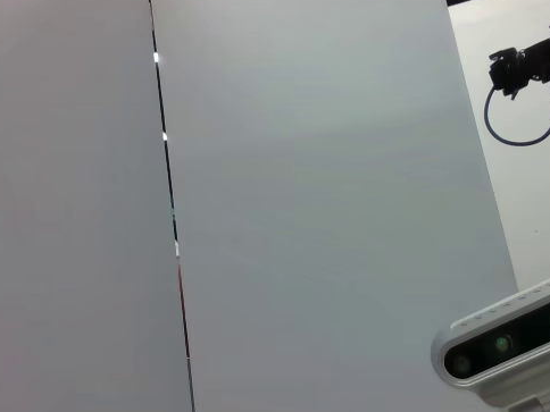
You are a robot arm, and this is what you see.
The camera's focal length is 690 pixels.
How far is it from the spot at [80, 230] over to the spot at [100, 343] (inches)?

About 4.7 in apart.

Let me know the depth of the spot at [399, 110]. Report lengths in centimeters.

Estimated at 87.3 cm.

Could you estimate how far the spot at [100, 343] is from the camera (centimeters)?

71.4 cm.

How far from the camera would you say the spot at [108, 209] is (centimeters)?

Roughly 80.2 cm from the viewpoint.

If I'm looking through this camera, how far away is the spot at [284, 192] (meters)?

0.905 m or so.

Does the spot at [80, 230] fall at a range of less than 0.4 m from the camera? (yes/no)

No.

